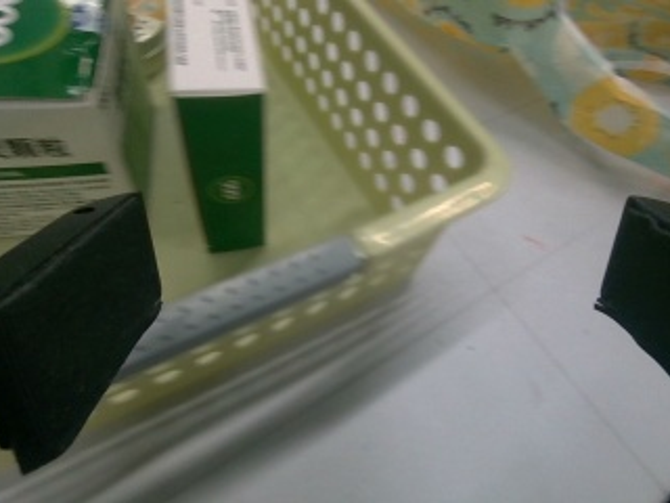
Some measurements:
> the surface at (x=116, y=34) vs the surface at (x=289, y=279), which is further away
the surface at (x=116, y=34)
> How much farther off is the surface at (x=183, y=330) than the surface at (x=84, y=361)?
about 4.5 centimeters
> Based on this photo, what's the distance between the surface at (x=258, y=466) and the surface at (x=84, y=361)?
about 12.2 centimeters
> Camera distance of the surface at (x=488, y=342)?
about 20.8 centimeters
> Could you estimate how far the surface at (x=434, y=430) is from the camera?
about 18.5 centimeters
